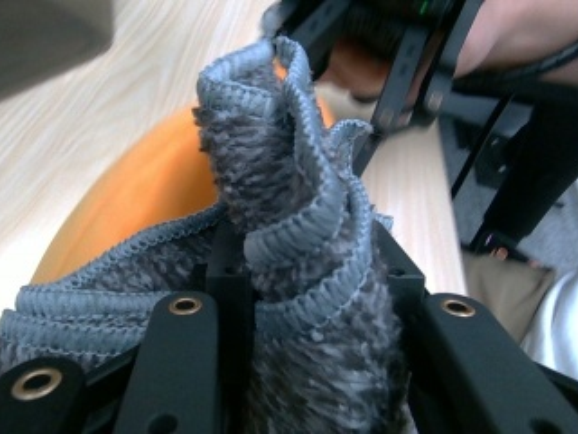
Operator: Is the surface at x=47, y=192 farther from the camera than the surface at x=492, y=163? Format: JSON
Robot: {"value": false}
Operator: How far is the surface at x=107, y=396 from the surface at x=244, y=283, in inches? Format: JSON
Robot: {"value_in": 1.2}
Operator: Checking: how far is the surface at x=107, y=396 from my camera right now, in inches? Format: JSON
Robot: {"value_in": 2.4}
